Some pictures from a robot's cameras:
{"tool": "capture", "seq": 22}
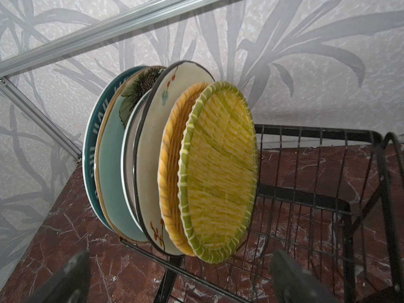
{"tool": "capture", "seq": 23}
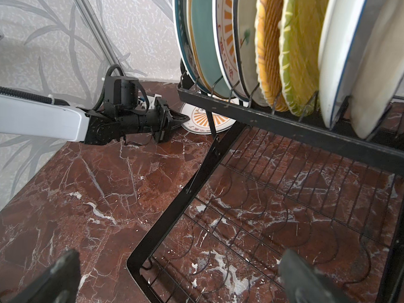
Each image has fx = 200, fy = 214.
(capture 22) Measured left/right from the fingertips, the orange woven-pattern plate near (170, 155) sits 0.2 inches left.
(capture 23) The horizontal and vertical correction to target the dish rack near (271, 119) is 3.3 inches right and 1.0 inches up.
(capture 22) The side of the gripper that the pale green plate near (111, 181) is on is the left.
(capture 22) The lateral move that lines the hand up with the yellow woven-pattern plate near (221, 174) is 2.0 inches right.
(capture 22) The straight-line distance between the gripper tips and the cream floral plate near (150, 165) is 3.2 inches.
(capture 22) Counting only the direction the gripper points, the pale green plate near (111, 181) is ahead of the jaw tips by 3.4 inches.
